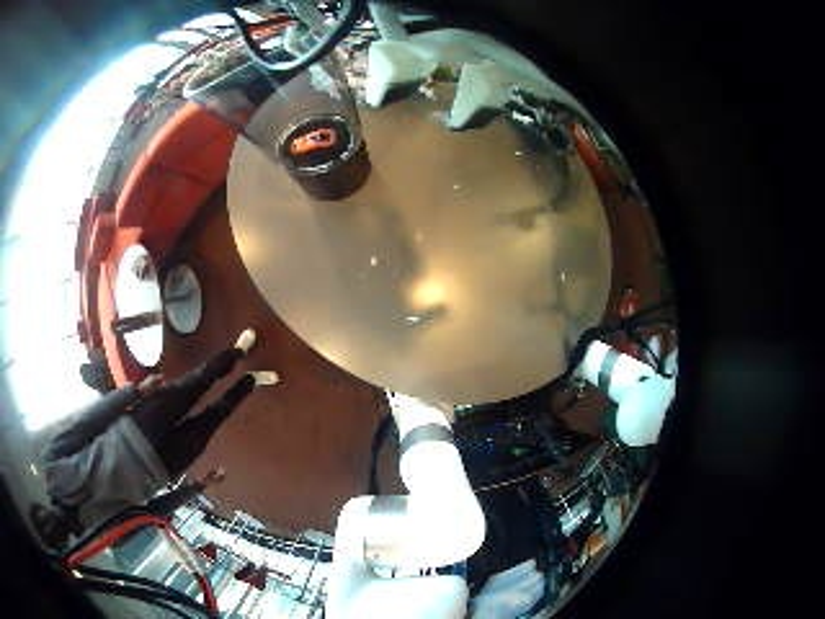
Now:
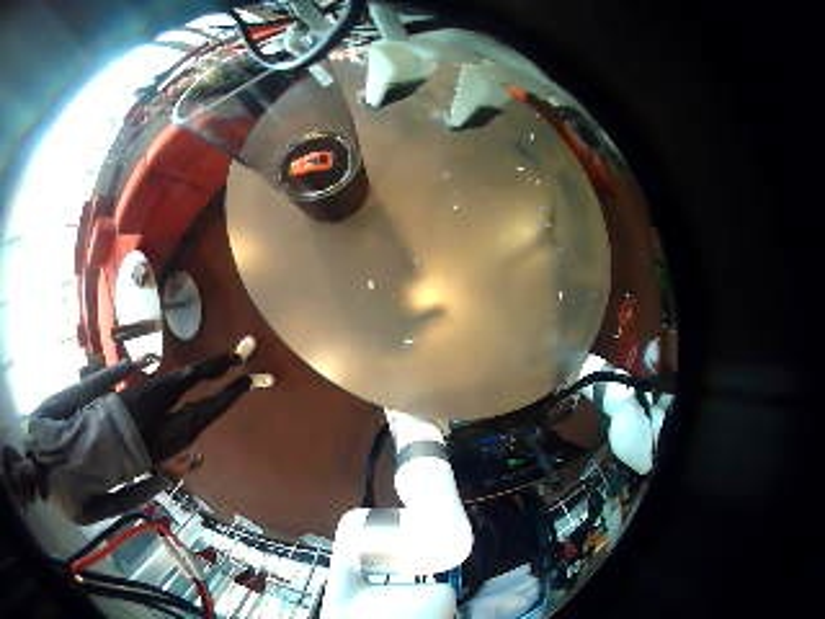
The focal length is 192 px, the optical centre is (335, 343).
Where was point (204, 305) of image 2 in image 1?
[205, 298]
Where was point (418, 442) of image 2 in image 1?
[423, 426]
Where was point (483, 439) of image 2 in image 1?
[487, 428]
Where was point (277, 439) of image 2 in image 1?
[277, 434]
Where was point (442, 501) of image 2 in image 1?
[448, 485]
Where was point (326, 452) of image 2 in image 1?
[326, 447]
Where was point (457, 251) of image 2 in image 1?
[459, 229]
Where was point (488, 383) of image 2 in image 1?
[494, 365]
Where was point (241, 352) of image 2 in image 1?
[241, 345]
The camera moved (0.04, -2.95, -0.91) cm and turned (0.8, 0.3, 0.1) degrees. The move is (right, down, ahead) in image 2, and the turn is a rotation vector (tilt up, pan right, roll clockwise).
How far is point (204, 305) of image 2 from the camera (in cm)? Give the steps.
In image 1: (205, 298)
Lens distortion: too large to triangulate
Depth by eye ≈ 134.7 cm
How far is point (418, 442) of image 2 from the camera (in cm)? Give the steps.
In image 1: (423, 426)
Lens distortion: too large to triangulate
Depth by eye ≈ 28.9 cm
